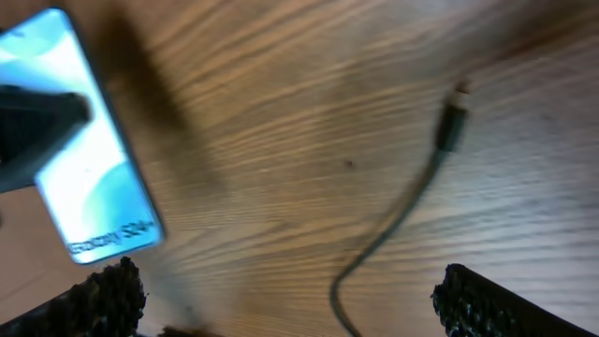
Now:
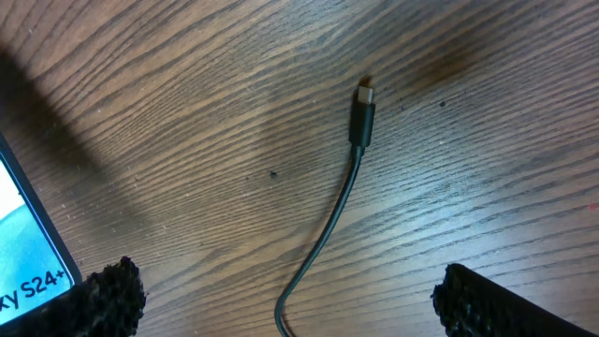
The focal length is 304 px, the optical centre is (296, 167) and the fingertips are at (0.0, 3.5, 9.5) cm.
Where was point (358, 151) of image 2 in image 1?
[440, 155]
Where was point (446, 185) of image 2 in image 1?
[534, 202]
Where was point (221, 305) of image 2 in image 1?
[279, 272]
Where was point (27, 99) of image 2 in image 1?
[141, 69]
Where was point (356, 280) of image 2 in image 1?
[413, 276]
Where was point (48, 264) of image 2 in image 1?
[141, 213]
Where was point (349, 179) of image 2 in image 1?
[426, 180]
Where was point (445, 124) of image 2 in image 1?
[545, 140]
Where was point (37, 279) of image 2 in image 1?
[132, 224]
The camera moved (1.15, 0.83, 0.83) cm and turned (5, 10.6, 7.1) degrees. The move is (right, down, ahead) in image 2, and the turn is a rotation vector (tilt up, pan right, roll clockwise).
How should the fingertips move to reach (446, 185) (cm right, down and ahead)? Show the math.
In image 1: (534, 202)
Lens distortion: small
With the camera's turn undone = (534, 202) rotated by (-5, -10.6, -7.1) degrees = (459, 200)
Shift in y = 200 - 185 = 15 px
Pixels from centre = 200 - 167 = 33 px
Depth = (focal length × move down - pixels from centre × move ahead) / shift = (304 × 0.83 - 33 × 0.83) / 15 = (252.32 - 27.39) / 15 = 224.93 / 15 = 15.0 cm
Right of the camera = (x - centre x) × depth / focal length = (446 - 296) × 15.0 / 304 = 7.4 cm
Down from the camera = (y - centre y) × depth / focal length = (185 - 167) × 15.0 / 304 = 0.9 cm
Offset = (right, down, depth) - fingertips = (7.4, 0.9, 15.0) - (0.0, 3.5, 9.5) = (7.4, -2.6, 5.5) cm
If I closed now, would that point be between the fingertips? no
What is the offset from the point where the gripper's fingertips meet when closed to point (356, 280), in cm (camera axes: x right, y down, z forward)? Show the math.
In image 1: (413, 276)
Lens distortion: small, but there's too little parallax to triangulate reliably
Estimated depth ≈ 19.9 cm
Right of the camera = (x - centre x) × depth / focal length = (356 - 296) × 19.9 / 304 = 3.9 cm
Down from the camera = (y - centre y) × depth / focal length = (280 - 167) × 19.9 / 304 = 7.4 cm
Offset = (right, down, depth) - fingertips = (3.9, 7.4, 19.9) - (0.0, 3.5, 9.5) = (3.9, 3.9, 10.4) cm
If I closed now, would that point be between the fingertips? no
